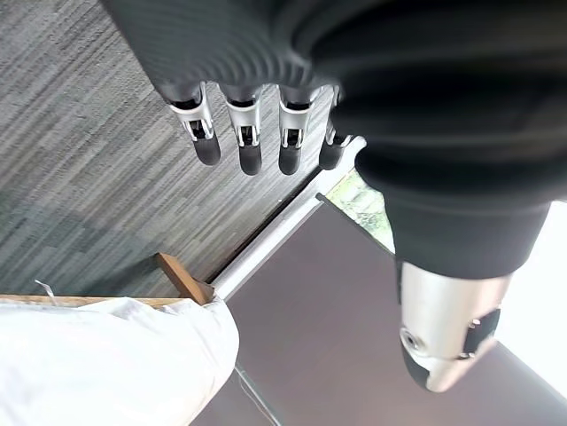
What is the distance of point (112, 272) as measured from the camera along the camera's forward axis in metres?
0.964

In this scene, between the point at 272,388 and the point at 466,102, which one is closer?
the point at 466,102

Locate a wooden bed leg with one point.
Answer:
[182,276]

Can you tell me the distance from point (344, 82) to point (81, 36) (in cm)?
69.3

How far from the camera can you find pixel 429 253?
0.085 metres

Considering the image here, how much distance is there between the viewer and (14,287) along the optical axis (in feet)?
2.437

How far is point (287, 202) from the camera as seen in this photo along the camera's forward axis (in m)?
1.544

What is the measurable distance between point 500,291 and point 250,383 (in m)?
1.690

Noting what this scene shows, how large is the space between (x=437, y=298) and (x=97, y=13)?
2.383 feet

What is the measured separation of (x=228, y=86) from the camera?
0.115m

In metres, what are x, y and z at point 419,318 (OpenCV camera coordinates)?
(0.050, 0.034, 0.107)

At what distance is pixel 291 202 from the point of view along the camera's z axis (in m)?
1.525

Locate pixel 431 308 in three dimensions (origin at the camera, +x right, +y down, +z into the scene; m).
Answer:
(0.051, 0.028, 0.100)

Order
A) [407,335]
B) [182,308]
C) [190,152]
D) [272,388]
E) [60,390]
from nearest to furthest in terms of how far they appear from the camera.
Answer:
[407,335]
[60,390]
[182,308]
[190,152]
[272,388]

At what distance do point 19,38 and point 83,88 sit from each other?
124 millimetres

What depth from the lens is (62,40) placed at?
0.504 meters

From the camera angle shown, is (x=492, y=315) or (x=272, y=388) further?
(x=272, y=388)

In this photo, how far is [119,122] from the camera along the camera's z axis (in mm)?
669
